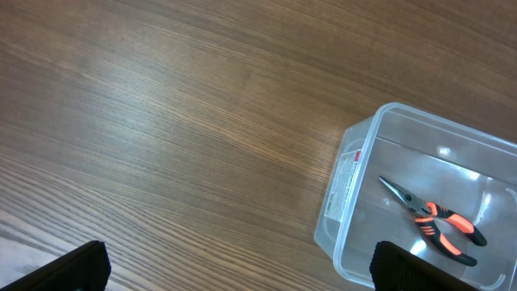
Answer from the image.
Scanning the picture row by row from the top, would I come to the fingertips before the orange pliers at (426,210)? no
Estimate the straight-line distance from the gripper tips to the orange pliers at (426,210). about 0.369 metres
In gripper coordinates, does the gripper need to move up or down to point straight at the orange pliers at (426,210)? down
